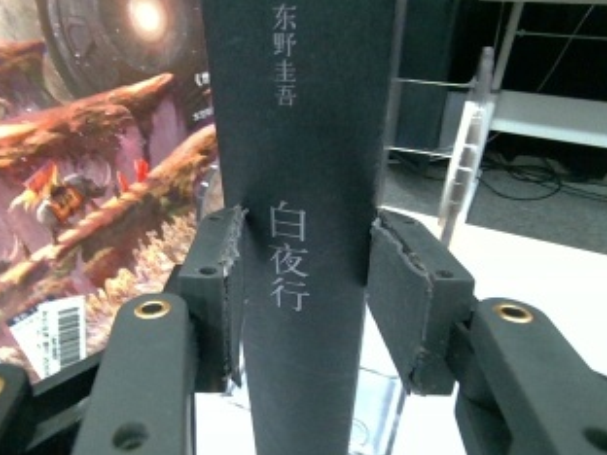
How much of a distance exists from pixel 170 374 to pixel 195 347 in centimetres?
1.7

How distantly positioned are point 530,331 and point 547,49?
5.953 feet

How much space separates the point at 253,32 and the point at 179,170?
14.4cm

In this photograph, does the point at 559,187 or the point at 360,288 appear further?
the point at 559,187

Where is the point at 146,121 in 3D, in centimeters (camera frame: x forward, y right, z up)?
(19.7, -7.5, 5.1)

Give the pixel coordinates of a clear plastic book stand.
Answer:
(460, 142)

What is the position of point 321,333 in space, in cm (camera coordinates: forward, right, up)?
(12.2, 0.5, -3.0)

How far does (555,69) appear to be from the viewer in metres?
1.58

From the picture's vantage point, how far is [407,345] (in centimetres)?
8.3

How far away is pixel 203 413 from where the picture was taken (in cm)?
20.0

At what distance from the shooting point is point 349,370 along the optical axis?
0.435 feet

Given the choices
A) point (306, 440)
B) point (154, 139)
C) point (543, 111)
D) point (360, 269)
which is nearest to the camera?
point (360, 269)

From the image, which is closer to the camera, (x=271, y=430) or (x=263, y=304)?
(x=263, y=304)

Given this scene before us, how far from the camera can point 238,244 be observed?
9.0 cm

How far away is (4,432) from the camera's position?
4.6 centimetres

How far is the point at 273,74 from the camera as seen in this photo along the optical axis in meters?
0.09

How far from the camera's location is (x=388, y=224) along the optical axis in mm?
97

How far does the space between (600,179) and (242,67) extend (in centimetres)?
218.2
